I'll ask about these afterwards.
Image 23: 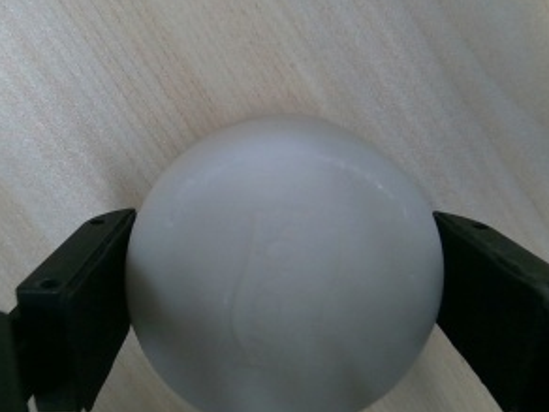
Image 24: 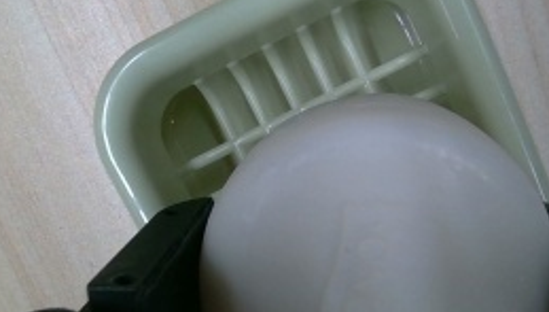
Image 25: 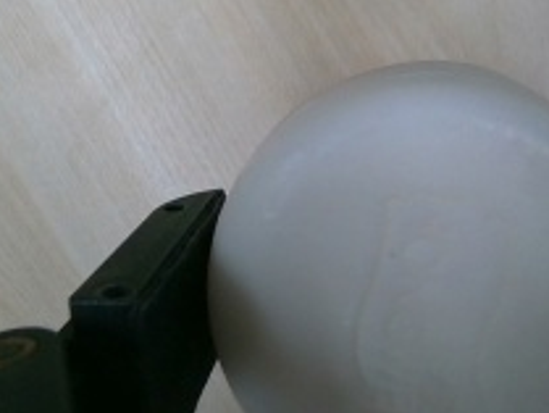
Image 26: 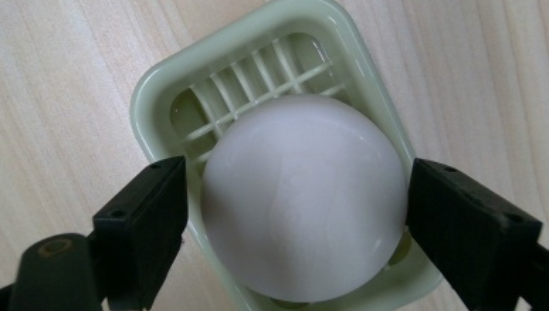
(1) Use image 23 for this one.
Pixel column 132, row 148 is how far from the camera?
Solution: Approx. 0.10 m.
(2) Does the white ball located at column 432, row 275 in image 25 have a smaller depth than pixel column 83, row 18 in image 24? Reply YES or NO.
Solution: YES.
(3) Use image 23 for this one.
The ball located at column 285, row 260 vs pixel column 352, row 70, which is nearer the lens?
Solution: The ball located at column 285, row 260.
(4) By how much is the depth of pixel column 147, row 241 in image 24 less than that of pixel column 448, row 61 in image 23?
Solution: 0.03 m.
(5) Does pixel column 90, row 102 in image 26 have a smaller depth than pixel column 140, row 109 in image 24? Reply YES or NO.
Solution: NO.
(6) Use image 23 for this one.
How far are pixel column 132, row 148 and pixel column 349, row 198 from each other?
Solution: Approx. 0.06 m.
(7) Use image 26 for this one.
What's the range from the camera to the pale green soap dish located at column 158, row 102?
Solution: Approx. 0.10 m.
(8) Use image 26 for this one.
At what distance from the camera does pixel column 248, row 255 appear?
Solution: Approx. 0.08 m.
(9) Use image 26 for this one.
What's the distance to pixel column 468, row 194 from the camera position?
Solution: Approx. 0.07 m.
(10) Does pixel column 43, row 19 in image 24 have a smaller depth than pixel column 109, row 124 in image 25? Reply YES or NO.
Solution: YES.
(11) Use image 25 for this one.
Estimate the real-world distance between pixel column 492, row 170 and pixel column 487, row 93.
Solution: Approx. 0.01 m.
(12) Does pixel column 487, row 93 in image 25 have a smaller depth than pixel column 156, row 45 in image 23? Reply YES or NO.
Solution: YES.
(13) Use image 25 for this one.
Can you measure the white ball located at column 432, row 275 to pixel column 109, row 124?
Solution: Approx. 0.11 m.
